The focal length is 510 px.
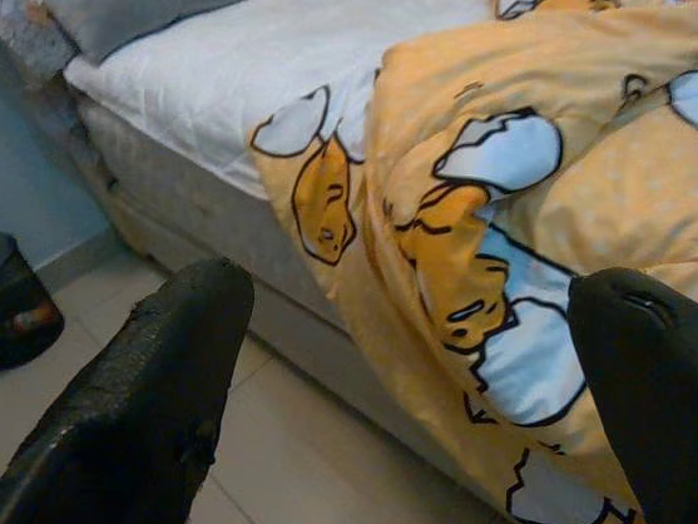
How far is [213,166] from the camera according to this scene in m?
0.770

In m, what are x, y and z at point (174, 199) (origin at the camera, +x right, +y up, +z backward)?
(-0.338, 0.121, -1.001)

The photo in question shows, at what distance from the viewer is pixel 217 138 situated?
75.0cm

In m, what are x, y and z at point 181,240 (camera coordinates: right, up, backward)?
(-0.365, 0.048, -1.122)

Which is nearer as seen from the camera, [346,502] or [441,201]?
[441,201]

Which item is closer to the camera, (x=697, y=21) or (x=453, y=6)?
(x=697, y=21)

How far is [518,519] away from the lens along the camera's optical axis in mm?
546

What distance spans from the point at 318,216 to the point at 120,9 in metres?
0.762

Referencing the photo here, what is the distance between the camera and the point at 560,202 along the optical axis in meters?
0.403

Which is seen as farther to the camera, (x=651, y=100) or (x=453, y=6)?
(x=453, y=6)

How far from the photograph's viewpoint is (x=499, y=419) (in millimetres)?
404

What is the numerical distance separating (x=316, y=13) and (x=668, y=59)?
695mm

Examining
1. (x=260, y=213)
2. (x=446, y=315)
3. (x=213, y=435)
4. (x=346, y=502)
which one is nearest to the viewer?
(x=213, y=435)

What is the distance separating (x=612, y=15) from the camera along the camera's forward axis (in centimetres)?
51.5

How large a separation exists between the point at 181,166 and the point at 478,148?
0.611 meters

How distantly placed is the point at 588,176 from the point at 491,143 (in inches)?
3.32

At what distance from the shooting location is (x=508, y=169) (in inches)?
15.41

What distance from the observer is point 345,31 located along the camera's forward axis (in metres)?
0.837

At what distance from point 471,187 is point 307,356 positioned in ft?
2.190

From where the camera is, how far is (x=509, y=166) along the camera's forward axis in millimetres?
393

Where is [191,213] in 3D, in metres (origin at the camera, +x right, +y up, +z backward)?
(-0.297, 0.091, -0.970)

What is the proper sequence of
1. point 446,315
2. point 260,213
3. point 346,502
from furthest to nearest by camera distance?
1. point 346,502
2. point 260,213
3. point 446,315

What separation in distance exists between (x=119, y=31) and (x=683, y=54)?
1014 millimetres
